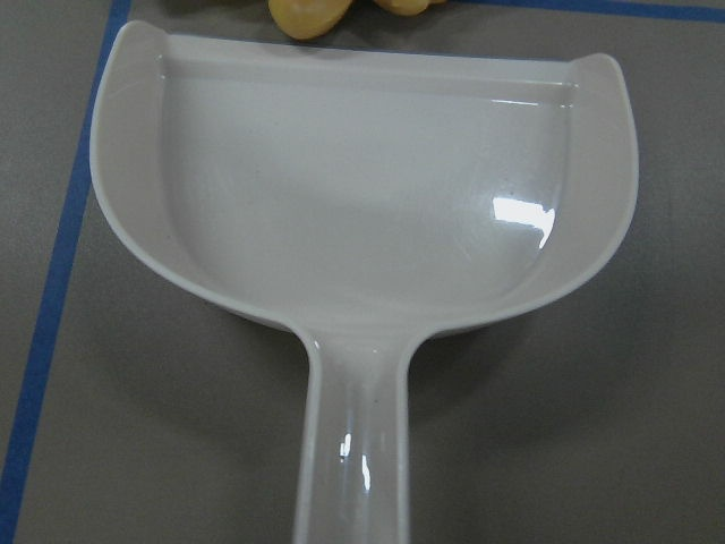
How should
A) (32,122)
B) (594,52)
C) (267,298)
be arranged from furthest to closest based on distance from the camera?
(594,52)
(32,122)
(267,298)

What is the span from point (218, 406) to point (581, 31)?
0.268m

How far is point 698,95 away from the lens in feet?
0.907

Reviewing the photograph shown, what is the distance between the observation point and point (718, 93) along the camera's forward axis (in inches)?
10.92

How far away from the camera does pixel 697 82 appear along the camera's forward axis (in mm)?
279

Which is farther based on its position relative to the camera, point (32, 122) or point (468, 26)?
point (468, 26)

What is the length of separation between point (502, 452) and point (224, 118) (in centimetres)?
20.0

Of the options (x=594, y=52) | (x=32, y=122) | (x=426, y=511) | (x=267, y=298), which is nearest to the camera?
(x=426, y=511)

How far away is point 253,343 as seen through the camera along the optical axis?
0.227 m

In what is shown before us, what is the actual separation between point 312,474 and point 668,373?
16.3 centimetres

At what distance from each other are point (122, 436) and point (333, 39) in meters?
0.217

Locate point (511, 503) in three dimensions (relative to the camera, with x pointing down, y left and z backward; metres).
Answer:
(0.092, -0.060, -0.211)

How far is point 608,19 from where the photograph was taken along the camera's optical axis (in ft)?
0.951

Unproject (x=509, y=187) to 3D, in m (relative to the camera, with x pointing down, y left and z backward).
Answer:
(-0.042, -0.070, -0.254)

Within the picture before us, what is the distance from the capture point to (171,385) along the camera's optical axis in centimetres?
22.1

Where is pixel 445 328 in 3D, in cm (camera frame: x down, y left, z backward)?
(1.9, -2.9, -18.6)

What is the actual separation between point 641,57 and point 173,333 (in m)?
0.278

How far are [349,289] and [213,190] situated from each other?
0.080 m

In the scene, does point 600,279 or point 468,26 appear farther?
point 468,26

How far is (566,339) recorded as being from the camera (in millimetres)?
233

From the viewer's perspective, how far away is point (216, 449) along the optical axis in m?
0.214

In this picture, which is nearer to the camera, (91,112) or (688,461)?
(688,461)

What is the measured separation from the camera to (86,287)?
9.16 inches
